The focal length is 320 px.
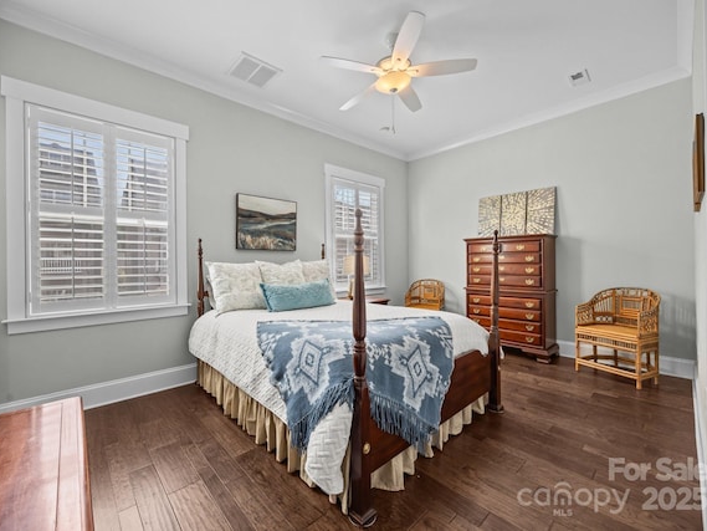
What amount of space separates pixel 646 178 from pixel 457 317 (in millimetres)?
2781

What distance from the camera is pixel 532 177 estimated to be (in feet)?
14.0

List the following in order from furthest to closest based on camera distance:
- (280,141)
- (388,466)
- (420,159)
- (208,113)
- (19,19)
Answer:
(420,159), (280,141), (208,113), (19,19), (388,466)

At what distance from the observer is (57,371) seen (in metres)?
2.40

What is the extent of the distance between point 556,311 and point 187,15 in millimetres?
4773

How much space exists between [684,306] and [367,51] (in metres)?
3.84

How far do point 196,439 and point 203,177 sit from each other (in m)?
2.37

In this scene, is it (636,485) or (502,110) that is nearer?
(636,485)

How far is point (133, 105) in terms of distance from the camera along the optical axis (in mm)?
2779

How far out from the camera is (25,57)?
2.28 meters

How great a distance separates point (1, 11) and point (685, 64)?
5.61m

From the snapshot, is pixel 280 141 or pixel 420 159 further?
pixel 420 159

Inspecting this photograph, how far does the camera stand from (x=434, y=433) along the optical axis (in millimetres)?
1957

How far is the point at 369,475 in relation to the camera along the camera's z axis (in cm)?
152

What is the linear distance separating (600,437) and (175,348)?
11.2ft

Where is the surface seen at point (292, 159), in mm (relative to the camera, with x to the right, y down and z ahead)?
(-768, -1312, 3975)

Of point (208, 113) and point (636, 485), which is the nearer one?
point (636, 485)

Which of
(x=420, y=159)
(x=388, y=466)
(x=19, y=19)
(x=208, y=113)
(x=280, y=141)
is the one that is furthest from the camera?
(x=420, y=159)

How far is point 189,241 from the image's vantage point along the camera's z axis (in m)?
3.11

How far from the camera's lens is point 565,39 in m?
2.75

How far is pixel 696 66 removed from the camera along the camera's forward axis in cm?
237

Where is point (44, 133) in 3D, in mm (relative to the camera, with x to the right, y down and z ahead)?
(-2365, -1005, 2353)

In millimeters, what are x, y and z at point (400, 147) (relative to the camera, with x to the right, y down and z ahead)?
(741, -1898, 5228)
